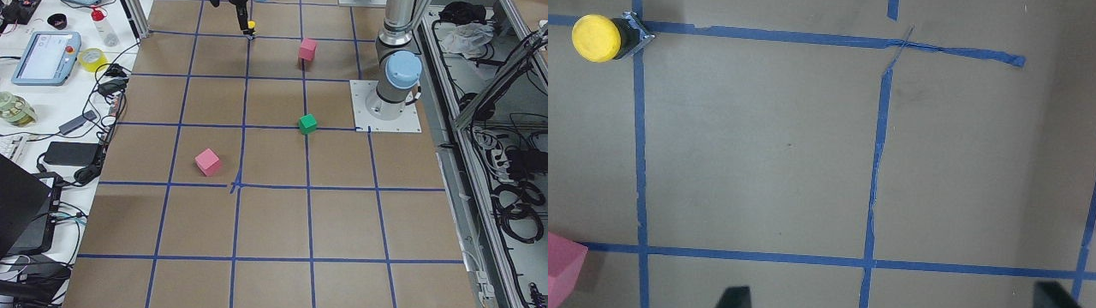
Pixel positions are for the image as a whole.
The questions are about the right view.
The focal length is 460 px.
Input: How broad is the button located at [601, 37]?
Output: about 1.3 in
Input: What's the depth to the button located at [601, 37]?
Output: about 14.6 in
